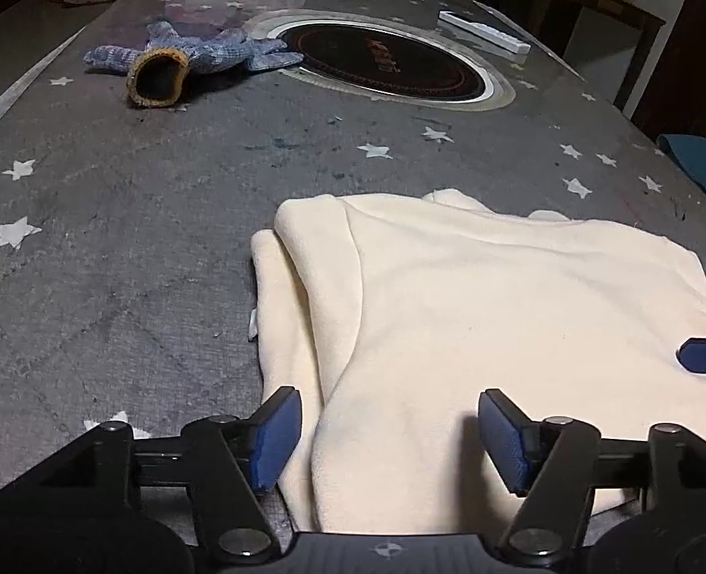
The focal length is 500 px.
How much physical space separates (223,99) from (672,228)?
1.246 ft

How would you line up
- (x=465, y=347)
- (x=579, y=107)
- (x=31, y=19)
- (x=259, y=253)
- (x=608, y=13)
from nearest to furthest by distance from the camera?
1. (x=465, y=347)
2. (x=259, y=253)
3. (x=579, y=107)
4. (x=608, y=13)
5. (x=31, y=19)

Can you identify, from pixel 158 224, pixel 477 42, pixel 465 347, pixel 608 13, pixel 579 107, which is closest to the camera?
pixel 465 347

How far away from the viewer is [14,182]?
0.24 meters

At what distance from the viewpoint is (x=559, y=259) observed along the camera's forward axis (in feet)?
0.79

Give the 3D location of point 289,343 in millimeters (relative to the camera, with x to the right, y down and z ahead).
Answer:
(-24, 21, 185)

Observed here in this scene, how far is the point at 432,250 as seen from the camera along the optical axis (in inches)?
8.61

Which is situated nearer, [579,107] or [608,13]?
[579,107]

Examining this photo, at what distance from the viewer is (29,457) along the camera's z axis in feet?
0.46

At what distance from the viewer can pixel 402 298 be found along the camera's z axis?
0.19 meters

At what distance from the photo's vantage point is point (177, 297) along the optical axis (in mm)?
205

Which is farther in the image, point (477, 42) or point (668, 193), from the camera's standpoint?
point (477, 42)

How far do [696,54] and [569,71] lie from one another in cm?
193.3

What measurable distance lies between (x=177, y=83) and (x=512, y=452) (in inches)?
12.26

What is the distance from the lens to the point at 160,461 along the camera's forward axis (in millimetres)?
87

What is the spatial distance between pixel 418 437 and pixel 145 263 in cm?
14.4

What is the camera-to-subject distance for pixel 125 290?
0.20m

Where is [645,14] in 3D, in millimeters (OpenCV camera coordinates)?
(1442, -1370, 1907)

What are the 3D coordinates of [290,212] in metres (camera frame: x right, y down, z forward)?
(-0.027, -0.032, 0.211)

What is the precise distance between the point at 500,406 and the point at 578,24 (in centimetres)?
328.1

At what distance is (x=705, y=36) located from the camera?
5.716ft

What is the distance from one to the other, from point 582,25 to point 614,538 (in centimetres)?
331.1

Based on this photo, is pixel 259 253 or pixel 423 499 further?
pixel 259 253
